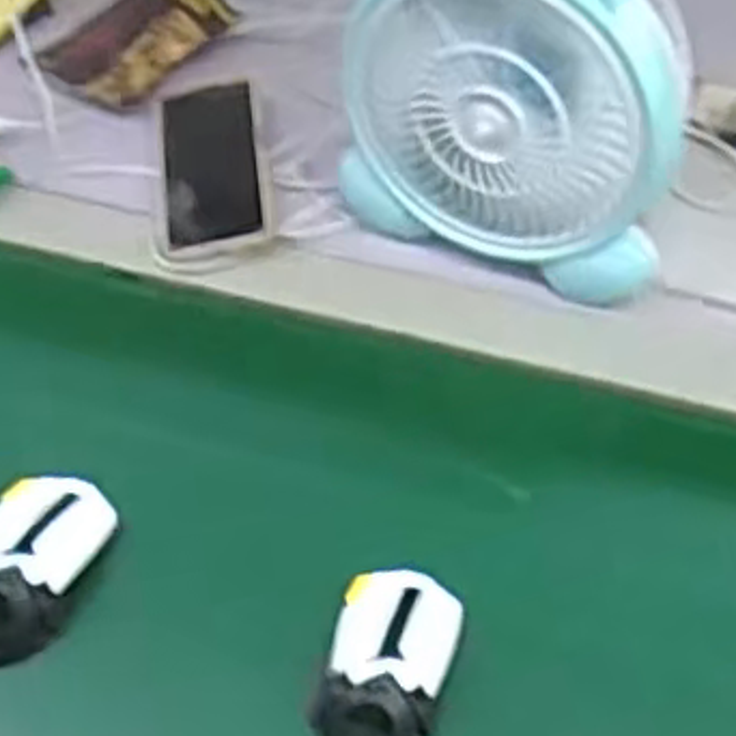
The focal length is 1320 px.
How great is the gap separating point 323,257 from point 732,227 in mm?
298

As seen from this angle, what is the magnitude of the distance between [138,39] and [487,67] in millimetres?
364

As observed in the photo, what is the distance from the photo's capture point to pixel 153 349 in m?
0.837

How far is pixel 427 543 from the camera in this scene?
809 mm

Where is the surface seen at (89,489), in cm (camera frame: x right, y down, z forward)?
(-17.3, 7.6, 81.8)

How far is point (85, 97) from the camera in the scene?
3.390 ft

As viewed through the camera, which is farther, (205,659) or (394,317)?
(394,317)

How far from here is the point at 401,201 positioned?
898mm

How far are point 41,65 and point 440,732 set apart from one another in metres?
0.624

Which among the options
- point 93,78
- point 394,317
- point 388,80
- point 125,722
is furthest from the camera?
point 93,78

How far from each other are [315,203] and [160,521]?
0.272 metres

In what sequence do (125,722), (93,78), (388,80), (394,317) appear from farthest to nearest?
(93,78)
(394,317)
(388,80)
(125,722)

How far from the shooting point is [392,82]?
0.832m

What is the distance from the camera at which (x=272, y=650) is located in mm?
767

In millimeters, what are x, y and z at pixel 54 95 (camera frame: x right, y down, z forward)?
(-240, -208, 1033)

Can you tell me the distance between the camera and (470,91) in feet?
2.645

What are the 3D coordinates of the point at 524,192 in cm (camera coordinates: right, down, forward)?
(9.8, -11.0, 83.6)

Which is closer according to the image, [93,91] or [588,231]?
[588,231]

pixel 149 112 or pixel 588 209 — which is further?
pixel 149 112

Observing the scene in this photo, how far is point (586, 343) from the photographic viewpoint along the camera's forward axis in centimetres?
92.5

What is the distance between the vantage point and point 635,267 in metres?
0.864

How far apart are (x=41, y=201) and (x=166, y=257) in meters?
0.146

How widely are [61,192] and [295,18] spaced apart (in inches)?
9.76
